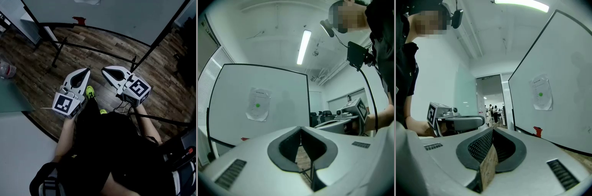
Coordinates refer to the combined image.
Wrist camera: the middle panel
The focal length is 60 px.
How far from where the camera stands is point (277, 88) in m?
0.549

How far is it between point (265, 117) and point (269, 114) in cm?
4.5

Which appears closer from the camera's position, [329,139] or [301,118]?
[329,139]

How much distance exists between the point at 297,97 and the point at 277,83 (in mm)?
255

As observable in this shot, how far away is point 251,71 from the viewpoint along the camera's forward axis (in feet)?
1.620

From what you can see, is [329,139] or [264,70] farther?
[264,70]

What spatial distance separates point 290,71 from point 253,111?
1.861 ft

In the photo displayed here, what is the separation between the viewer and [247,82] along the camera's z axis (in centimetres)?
46.0

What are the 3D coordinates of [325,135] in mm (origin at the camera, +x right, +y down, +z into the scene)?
(38, 50, 62)

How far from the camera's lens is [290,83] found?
613mm

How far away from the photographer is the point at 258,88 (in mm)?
486

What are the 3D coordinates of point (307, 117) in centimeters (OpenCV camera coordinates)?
(11.3, 20.8, 57.9)

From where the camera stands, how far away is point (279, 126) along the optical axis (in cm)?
47.2

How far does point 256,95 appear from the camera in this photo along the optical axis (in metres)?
0.465

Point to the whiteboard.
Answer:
[231, 95]

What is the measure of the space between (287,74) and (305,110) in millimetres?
447

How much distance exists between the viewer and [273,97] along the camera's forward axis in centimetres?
51.9
